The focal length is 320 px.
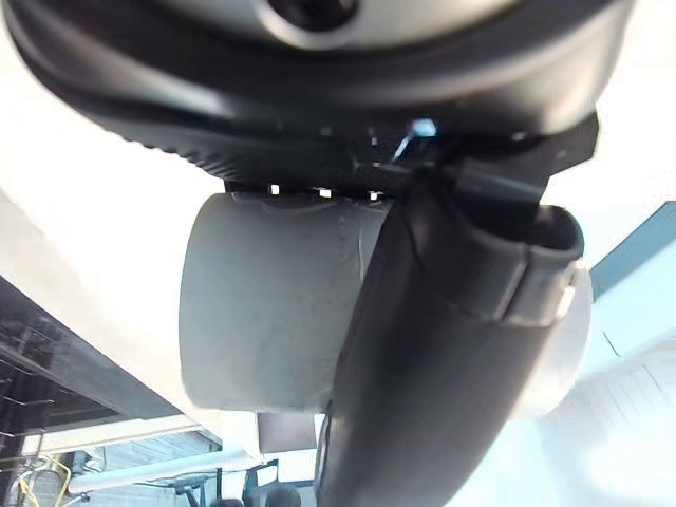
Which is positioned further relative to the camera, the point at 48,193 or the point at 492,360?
the point at 48,193

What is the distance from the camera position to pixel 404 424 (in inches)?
2.53

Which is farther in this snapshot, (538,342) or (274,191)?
(274,191)

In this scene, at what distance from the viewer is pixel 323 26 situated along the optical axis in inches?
1.67

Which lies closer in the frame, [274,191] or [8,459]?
[274,191]

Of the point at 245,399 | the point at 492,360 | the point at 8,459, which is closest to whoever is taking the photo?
the point at 492,360

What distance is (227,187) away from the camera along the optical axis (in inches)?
3.64

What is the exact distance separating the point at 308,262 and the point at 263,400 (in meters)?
0.04

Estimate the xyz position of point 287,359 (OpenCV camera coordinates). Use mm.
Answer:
(-17, 24, 82)

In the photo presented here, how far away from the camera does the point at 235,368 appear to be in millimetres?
83

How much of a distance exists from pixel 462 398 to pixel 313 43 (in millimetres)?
63

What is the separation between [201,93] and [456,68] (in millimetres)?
37

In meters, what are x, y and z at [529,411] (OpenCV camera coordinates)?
(0.053, 0.043, 0.095)

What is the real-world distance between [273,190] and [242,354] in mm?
45

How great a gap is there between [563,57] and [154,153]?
0.29 meters

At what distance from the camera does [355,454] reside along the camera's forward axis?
0.07 meters

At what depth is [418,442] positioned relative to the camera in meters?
0.07

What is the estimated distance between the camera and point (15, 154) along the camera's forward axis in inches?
6.73

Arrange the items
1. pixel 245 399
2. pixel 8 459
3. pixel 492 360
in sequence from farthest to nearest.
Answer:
pixel 8 459
pixel 245 399
pixel 492 360

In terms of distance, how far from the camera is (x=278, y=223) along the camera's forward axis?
0.290 feet

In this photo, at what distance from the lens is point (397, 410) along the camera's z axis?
2.50 inches

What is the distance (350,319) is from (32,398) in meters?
0.62

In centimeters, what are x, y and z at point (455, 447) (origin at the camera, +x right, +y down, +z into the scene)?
(2.1, 3.7, 6.6)
